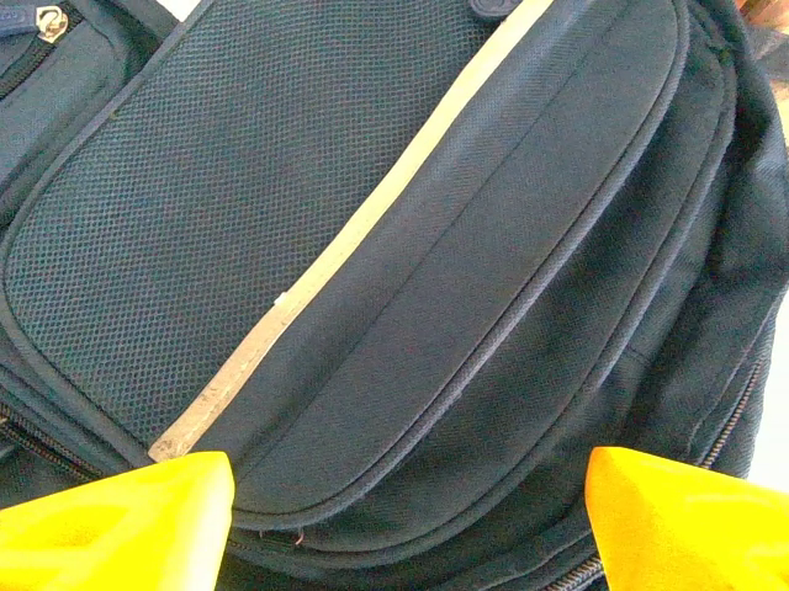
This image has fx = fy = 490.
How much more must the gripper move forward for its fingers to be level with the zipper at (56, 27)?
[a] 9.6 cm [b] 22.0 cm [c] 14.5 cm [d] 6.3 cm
c
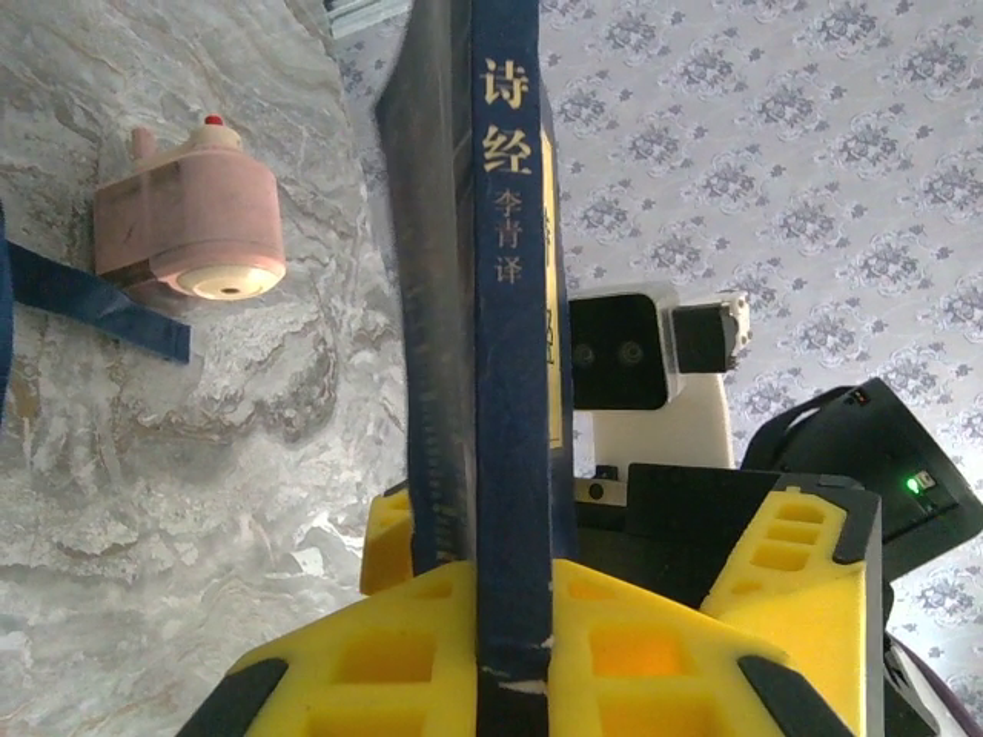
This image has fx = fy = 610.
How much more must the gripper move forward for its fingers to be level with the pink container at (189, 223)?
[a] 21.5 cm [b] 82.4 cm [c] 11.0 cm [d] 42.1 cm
a
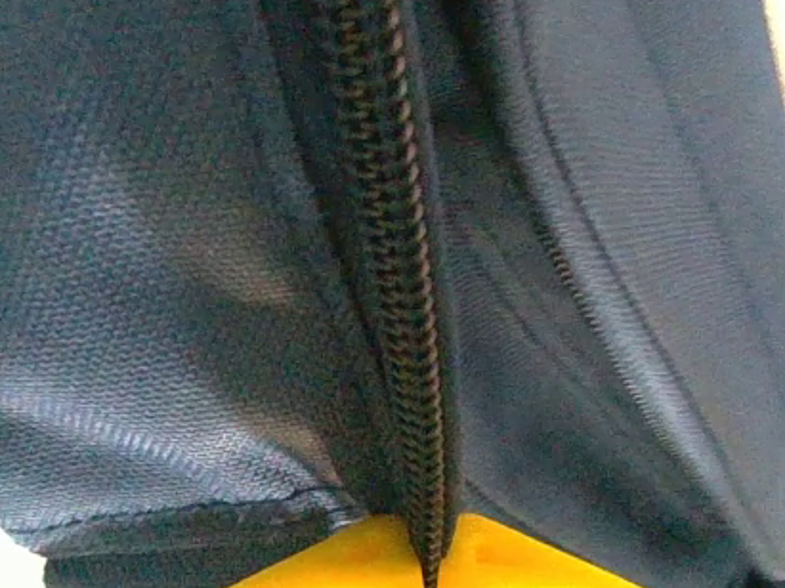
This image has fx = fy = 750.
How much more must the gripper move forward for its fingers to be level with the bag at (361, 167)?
0.8 cm
